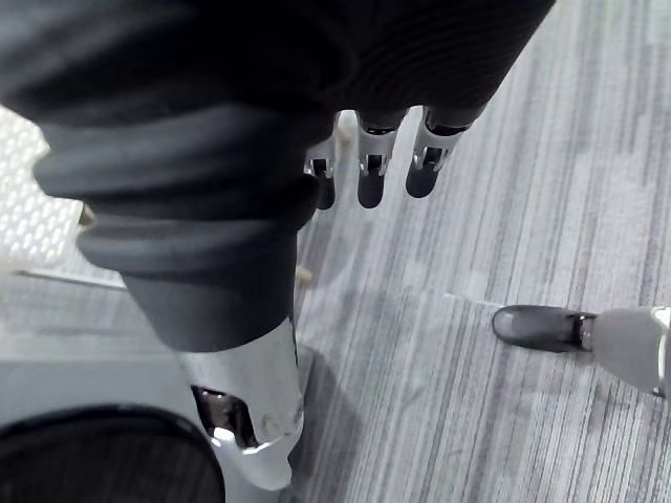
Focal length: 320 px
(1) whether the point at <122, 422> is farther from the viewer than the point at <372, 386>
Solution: no
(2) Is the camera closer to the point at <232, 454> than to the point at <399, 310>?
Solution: yes
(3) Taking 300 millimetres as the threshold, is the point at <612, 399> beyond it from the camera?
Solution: yes
